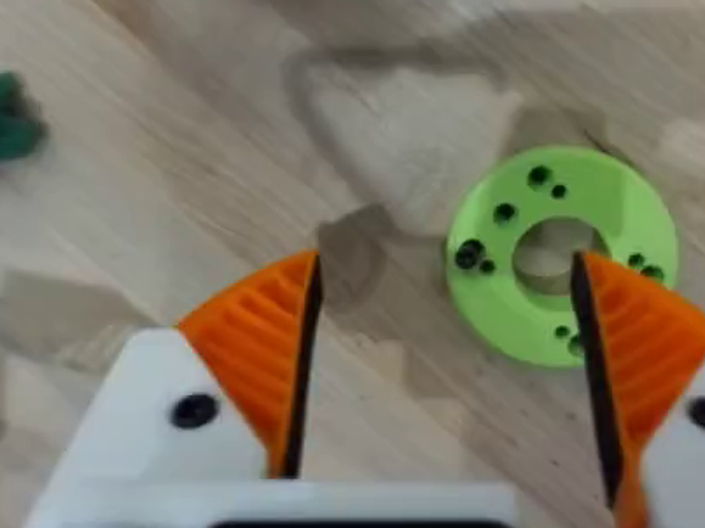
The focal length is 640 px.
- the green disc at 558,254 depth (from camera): 255 mm.
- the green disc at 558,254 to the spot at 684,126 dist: 70 mm.
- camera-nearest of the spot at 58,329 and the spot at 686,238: The spot at 686,238.
